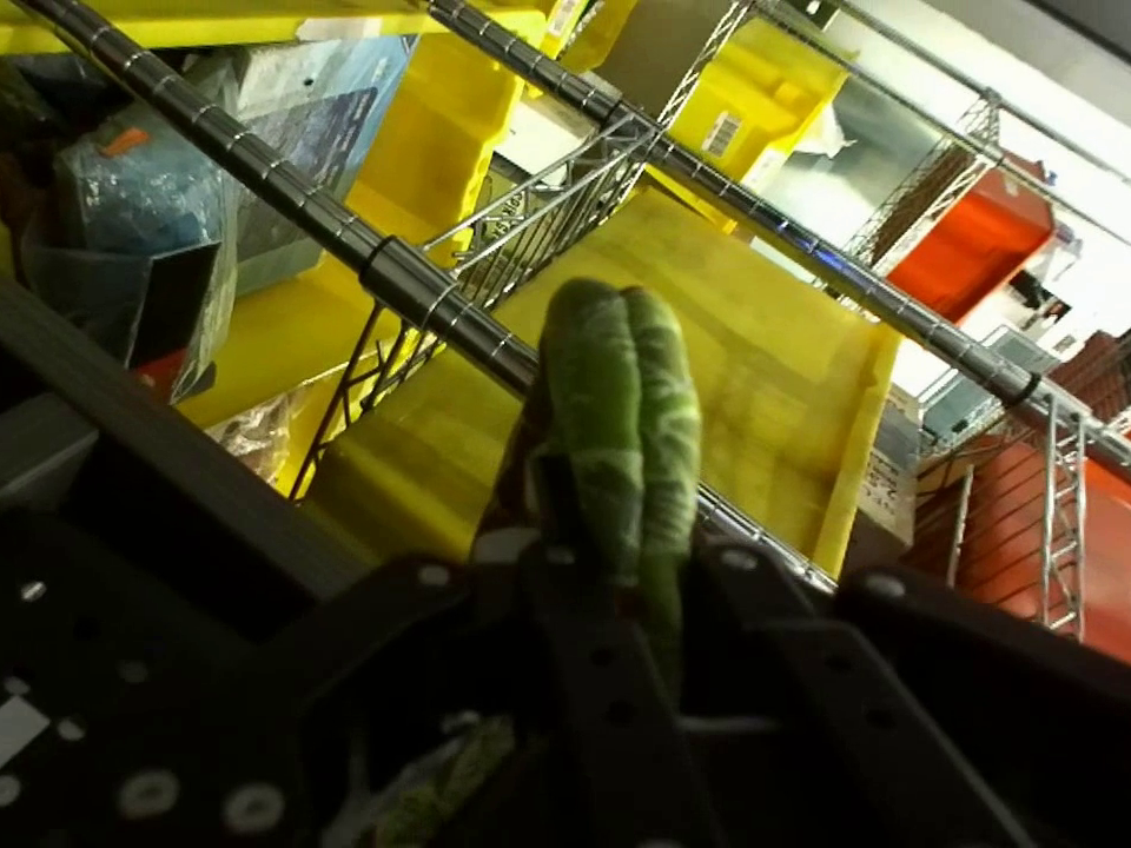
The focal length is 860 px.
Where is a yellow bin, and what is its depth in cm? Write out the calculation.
Position in the image: (767, 84)
Edges: (706, 66), (803, 135)
Span in pixels = √((803 - 706)² + (135 - 66)²) = 119 px
Actual span ≈ 24.6 cm
Depth = focal length · actual span / span in pixels = 860 · 24.6 / 119 = 177.8 cm
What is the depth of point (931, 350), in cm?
61.4
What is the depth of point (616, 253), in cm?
68.0
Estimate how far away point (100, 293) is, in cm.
56.6
